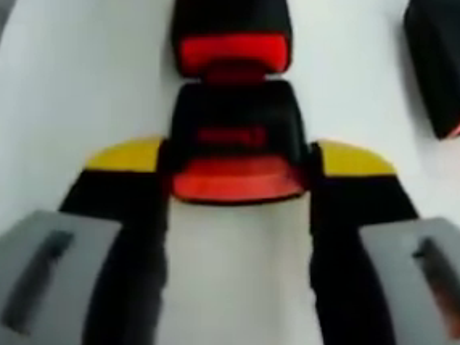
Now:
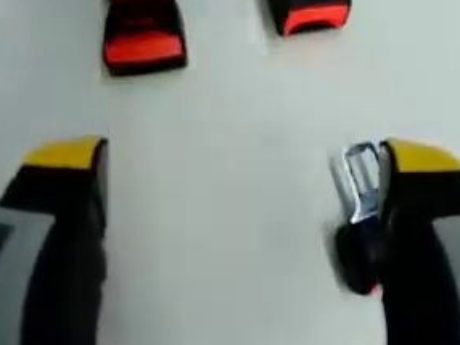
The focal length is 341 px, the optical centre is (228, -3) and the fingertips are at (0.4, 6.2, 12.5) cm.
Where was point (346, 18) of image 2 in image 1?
out of view
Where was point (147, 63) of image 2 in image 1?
[241, 199]
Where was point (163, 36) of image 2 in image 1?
[267, 164]
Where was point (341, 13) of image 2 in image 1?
out of view
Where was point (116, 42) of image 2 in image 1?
[192, 170]
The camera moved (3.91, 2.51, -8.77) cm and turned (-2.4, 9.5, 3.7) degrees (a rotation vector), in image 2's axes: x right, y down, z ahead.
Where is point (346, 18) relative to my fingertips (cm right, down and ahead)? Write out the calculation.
Match in image 1: out of view, so can't triangulate
Estimated depth ≈ 22.1 cm
Right of the camera ≈ 8.0 cm
Down from the camera ≈ 1.4 cm
From the fingertips = (right, down, depth) - fingertips = (8.0, 1.4, 22.1) - (0.4, 6.2, 12.5) = (7.6, -4.8, 9.6) cm
If I closed now, would that point be between the fingertips? no
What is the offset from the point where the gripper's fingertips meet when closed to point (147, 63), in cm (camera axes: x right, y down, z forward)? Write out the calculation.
Match in image 1: (241, 199)
Lens distortion: too large to triangulate
Estimated depth ≈ 19.3 cm
Right of the camera ≈ -4.8 cm
Down from the camera ≈ 3.9 cm
From the fingertips = (right, down, depth) - fingertips = (-4.8, 3.9, 19.3) - (0.4, 6.2, 12.5) = (-5.2, -2.3, 6.8) cm
If I closed now, would that point be between the fingertips? no
